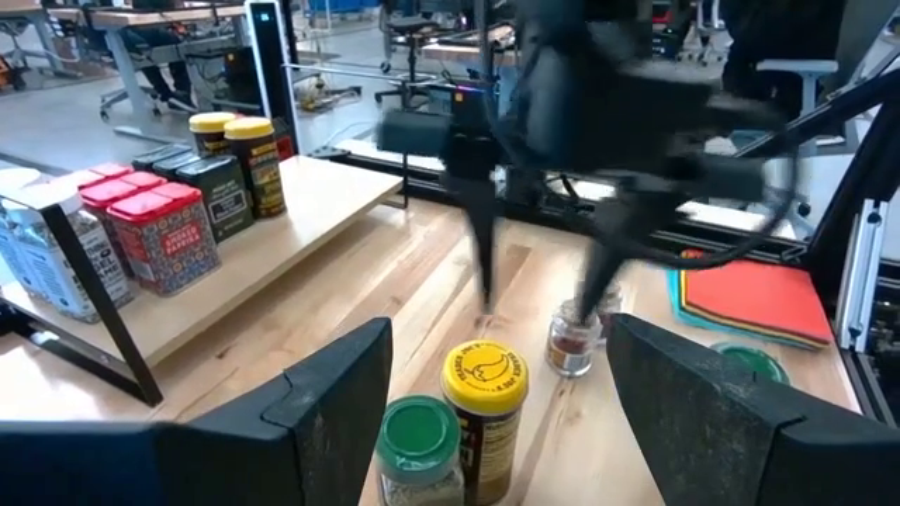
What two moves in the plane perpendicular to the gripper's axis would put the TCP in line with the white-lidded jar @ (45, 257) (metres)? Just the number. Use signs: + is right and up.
(-0.332, -0.066)
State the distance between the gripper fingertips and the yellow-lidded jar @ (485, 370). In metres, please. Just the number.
0.142
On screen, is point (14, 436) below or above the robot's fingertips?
below
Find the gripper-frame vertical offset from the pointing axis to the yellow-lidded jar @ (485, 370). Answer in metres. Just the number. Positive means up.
-0.086
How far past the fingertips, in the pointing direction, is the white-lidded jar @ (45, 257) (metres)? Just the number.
0.235
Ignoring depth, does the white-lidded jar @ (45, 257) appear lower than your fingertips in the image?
no
